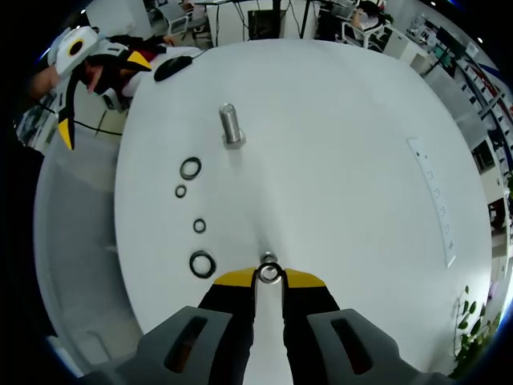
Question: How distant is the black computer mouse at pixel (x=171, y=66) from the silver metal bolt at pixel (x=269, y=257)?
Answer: Around 46.3 centimetres.

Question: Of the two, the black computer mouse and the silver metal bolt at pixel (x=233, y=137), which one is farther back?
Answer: The more distant is the black computer mouse.

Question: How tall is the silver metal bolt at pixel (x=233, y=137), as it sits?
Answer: Its top is 6.6 centimetres up.

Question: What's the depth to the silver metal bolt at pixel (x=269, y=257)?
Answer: Roughly 18.5 centimetres from the viewpoint.

